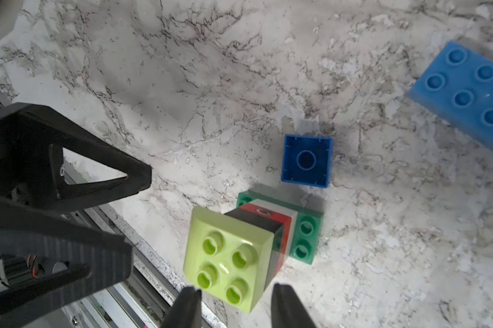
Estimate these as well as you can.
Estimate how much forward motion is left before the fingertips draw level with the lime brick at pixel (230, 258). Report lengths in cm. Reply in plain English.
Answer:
For the fingertips to be even with the lime brick at pixel (230, 258), the arm must advance 2.8 centimetres.
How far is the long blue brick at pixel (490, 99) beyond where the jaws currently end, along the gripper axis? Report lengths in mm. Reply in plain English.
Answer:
The axial distance from the jaws to the long blue brick at pixel (490, 99) is 81 millimetres.
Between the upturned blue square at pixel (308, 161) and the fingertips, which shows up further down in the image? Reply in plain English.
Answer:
The fingertips are further down in the image.
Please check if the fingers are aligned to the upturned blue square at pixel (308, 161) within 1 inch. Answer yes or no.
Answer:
No
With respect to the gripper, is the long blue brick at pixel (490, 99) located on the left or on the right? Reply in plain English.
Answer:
From the hand's current position, the long blue brick at pixel (490, 99) is to the right.
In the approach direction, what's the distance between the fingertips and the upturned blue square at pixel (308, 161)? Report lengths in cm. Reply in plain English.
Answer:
The axial distance from the jaws to the upturned blue square at pixel (308, 161) is 10.2 centimetres.
